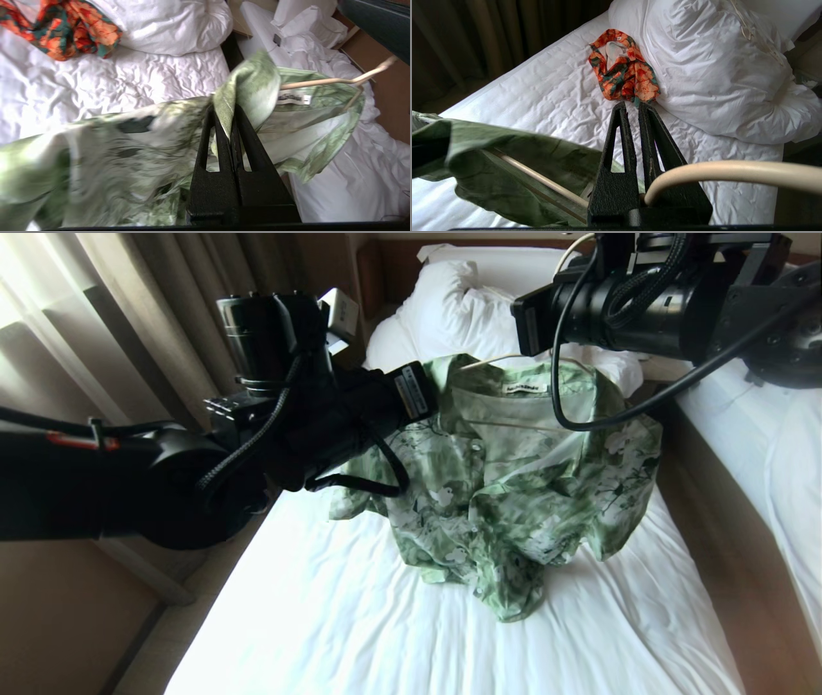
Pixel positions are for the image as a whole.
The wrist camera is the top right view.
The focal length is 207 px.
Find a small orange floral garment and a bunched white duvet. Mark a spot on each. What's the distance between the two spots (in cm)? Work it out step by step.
Small orange floral garment: pixel (625, 75), depth ≈ 83.8 cm
Bunched white duvet: pixel (719, 73), depth ≈ 76.1 cm
Offset in the image plane ≈ 34.8 cm
Depth offset = 83.8 − 76.1 = 7.7 cm
Total distance = √(offset in the image plane² + depth offset²) = √(34.8² + 7.7²) = 35.6 cm
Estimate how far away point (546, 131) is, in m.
0.750
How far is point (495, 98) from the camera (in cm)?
76.7
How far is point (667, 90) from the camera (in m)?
0.853
